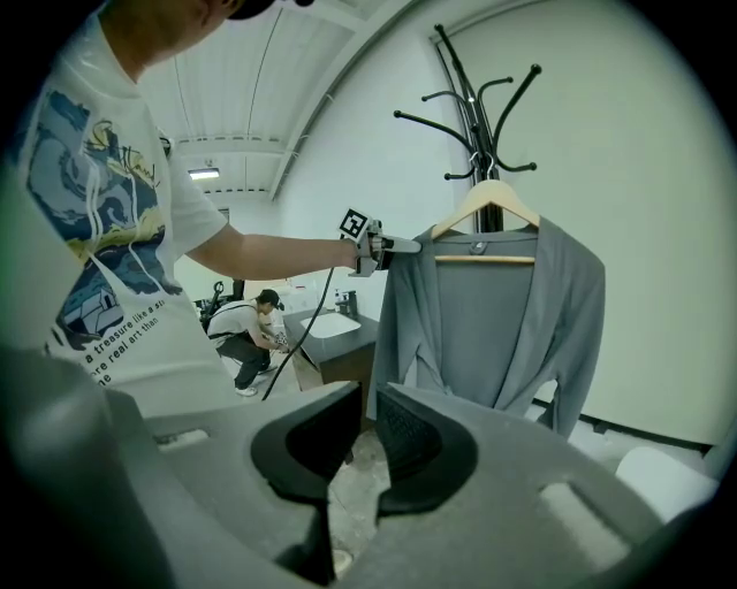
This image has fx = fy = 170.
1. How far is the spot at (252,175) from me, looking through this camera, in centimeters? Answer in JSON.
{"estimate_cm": 252.5}
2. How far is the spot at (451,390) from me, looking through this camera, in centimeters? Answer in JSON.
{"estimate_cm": 37.0}
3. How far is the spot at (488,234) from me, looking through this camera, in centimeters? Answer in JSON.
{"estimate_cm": 29.5}
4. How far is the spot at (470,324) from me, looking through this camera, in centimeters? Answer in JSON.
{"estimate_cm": 33.5}
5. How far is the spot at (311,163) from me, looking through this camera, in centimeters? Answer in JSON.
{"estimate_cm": 162.6}
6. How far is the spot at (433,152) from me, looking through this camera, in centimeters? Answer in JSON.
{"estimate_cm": 62.8}
